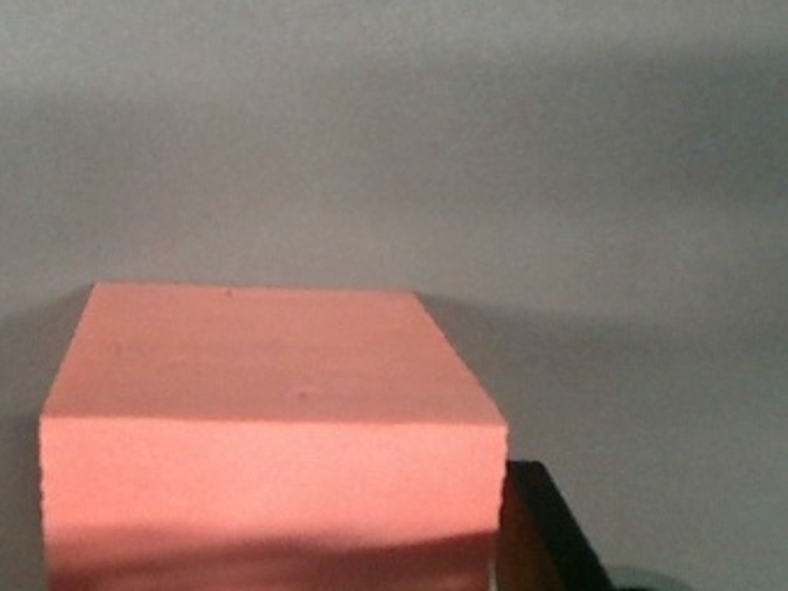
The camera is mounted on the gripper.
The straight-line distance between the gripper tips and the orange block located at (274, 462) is 5 cm.
